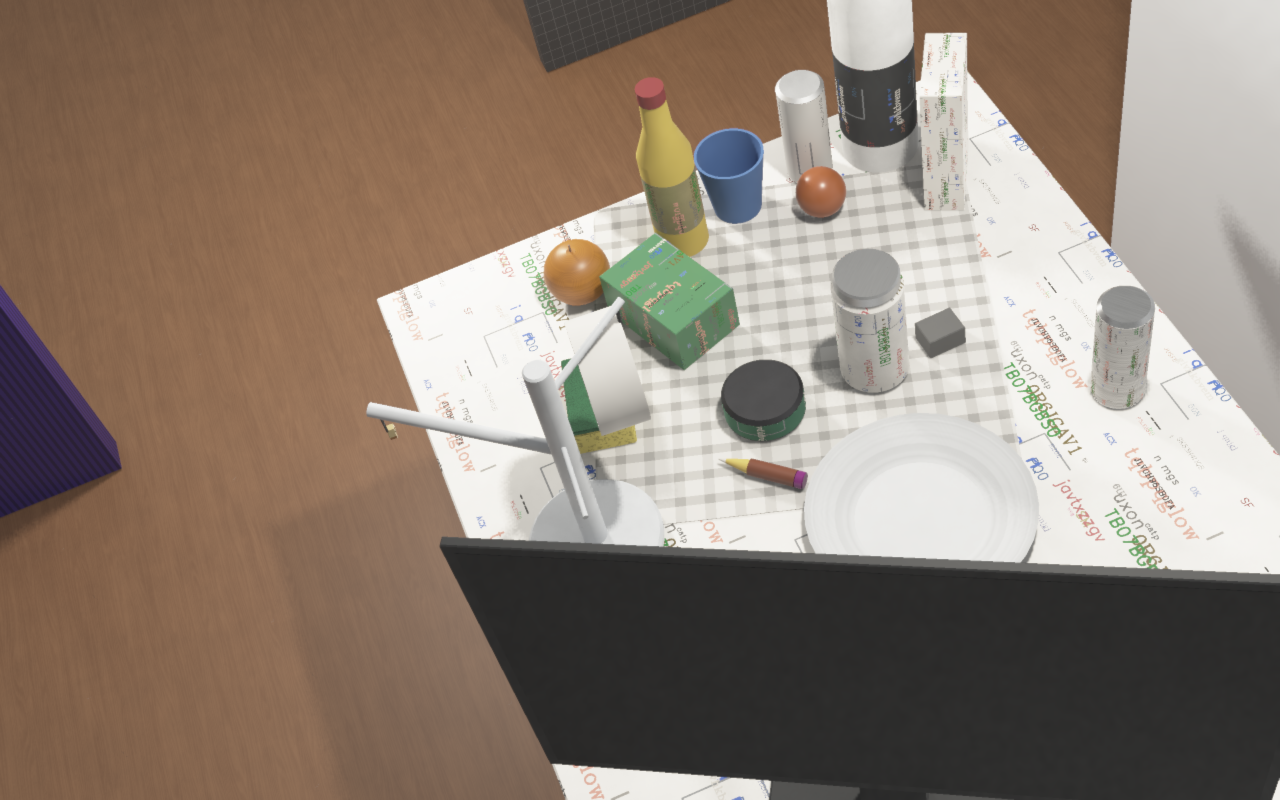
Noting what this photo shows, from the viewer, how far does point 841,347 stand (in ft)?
5.387

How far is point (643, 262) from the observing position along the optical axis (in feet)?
5.764

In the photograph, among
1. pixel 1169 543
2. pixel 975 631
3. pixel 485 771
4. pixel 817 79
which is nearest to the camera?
pixel 975 631

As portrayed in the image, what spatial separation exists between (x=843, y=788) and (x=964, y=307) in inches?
21.94

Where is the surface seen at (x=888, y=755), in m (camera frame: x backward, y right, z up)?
(-1.281, 0.195, -0.279)

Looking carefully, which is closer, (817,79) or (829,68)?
(817,79)

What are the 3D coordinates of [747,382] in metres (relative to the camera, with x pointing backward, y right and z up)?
(-1.670, 0.110, 0.018)

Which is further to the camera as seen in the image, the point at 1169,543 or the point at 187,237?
the point at 187,237

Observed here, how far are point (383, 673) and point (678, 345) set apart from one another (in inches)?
35.08

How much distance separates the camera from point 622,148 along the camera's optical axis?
2917 mm

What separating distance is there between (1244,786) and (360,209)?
2062 millimetres

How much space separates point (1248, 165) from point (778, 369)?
64.1 centimetres

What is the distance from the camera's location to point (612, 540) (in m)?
1.608

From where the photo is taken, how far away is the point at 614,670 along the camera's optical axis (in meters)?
1.234

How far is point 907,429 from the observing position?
162.3cm

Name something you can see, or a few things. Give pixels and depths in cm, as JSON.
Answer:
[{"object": "marker", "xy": [769, 471], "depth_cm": 162.2}]

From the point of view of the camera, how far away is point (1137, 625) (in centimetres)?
106.1

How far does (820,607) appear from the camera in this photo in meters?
1.106
